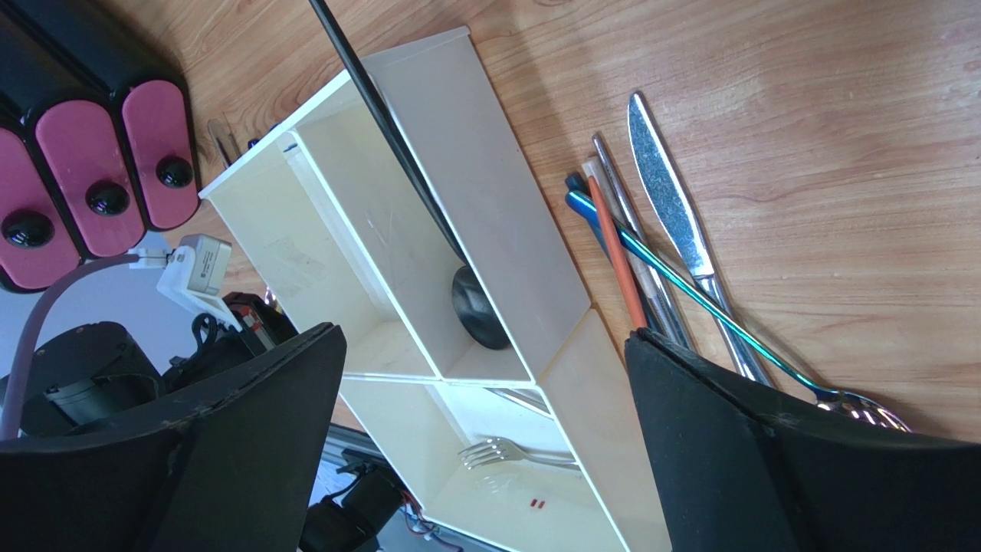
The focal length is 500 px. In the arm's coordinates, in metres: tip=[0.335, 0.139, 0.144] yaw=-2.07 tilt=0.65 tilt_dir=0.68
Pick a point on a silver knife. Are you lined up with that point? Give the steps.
Silver knife: at (659, 177)
Going straight down, the gripper lands at: (639, 176)
Gap right in the picture ≈ 0.010 m
Gap up in the picture ≈ 0.002 m
Picture right, in the arm's axes = (cos(yaw), sin(yaw)) = (cos(-2.07), sin(-2.07)) = (-0.479, -0.878)
Picture up, in the arm's axes = (-sin(yaw), cos(yaw)) = (0.878, -0.479)
Move = gap right × picture right + gap up × picture up = 0.010 × (-0.479, -0.878) + 0.002 × (0.878, -0.479) = (-0.003, -0.010) m
New position = tip + move = (0.335, 0.139) + (-0.003, -0.010) = (0.332, 0.129) m
Length of the move = √((-0.003)² + (-0.010)²) = 0.010 m
Lined up (within 0.02 m)? 0.010 < 0.02, so yes
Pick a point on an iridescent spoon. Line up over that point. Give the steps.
Iridescent spoon: at (843, 401)
Going straight down, the gripper lands at: (639, 176)
Gap right in the picture ≈ 0.115 m
Gap up in the picture ≈ -0.082 m
Picture right, in the arm's axes = (cos(yaw), sin(yaw)) = (cos(-2.07), sin(-2.07)) = (-0.479, -0.878)
Picture up, in the arm's axes = (-sin(yaw), cos(yaw)) = (0.878, -0.479)
Move = gap right × picture right + gap up × picture up = 0.115 × (-0.479, -0.878) + (-0.082) × (0.878, -0.479) = (-0.127, -0.062) m
New position = tip + move = (0.335, 0.139) + (-0.127, -0.062) = (0.208, 0.077) m
Length of the move = √((-0.127)² + (-0.062)²) = 0.141 m
Already lined up (within 0.02 m)? 0.141 ≥ 0.02, so no
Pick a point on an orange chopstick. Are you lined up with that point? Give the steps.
Orange chopstick: at (618, 257)
Going straight down, the gripper lands at: (639, 176)
Gap right in the picture ≈ 0.001 m
Gap up in the picture ≈ -0.041 m
Picture right, in the arm's axes = (cos(yaw), sin(yaw)) = (cos(-2.07), sin(-2.07)) = (-0.479, -0.878)
Picture up, in the arm's axes = (-sin(yaw), cos(yaw)) = (0.878, -0.479)
Move = gap right × picture right + gap up × picture up = 0.001 × (-0.479, -0.878) + (-0.041) × (0.878, -0.479) = (-0.036, 0.019) m
New position = tip + move = (0.335, 0.139) + (-0.036, 0.019) = (0.299, 0.158) m
Length of the move = √((-0.036)² + 0.019²) = 0.041 m
Lined up (within 0.02 m)? 0.041 ≥ 0.02, so no
